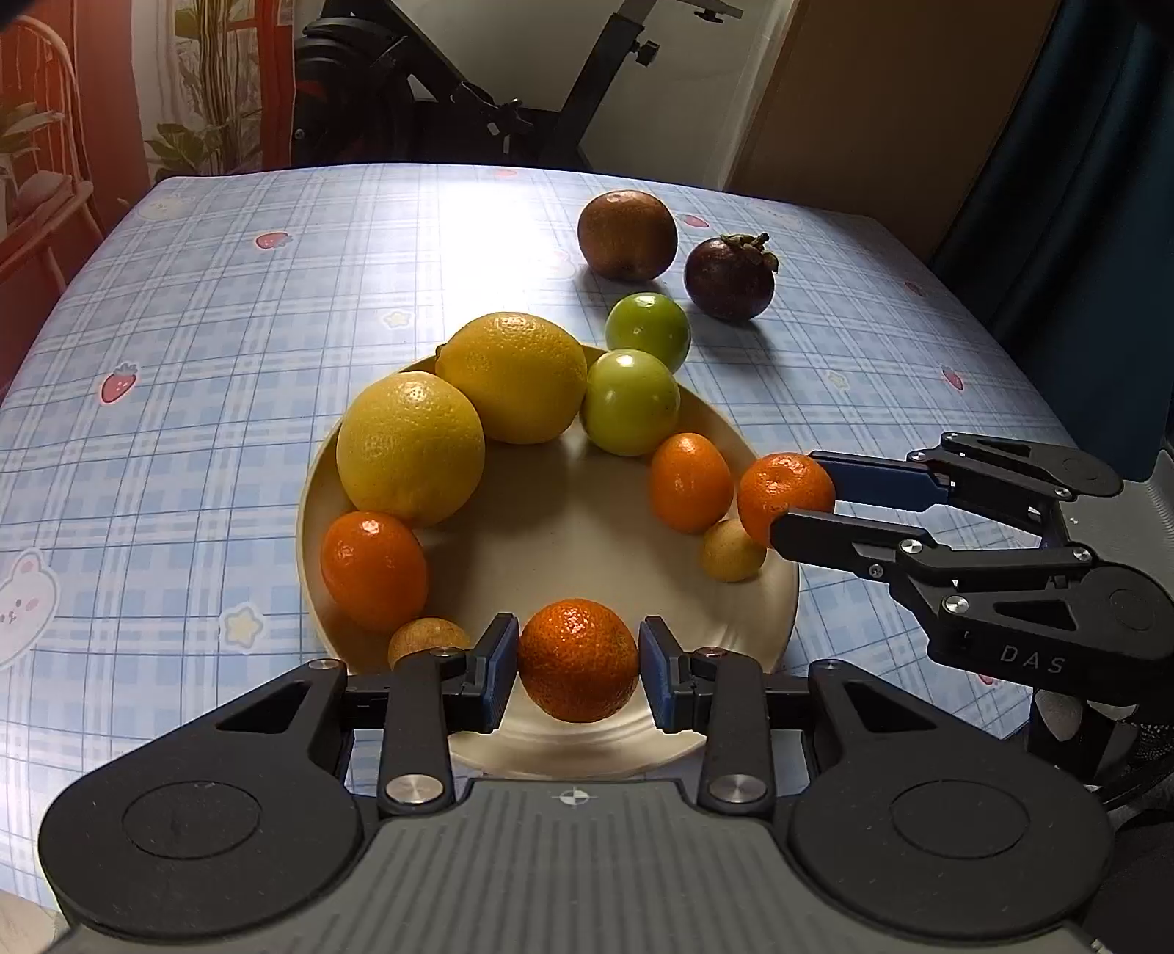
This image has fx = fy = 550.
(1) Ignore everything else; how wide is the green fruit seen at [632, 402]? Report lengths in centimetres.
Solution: 4.1 cm wide.
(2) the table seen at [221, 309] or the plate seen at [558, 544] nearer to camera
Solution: The nearer one is the plate.
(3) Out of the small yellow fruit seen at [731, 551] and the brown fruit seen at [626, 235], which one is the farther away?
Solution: Farther: the brown fruit
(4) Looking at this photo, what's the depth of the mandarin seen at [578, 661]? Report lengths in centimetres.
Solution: I'd estimate 13.9 cm.
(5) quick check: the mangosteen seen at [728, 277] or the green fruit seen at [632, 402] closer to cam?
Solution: the green fruit
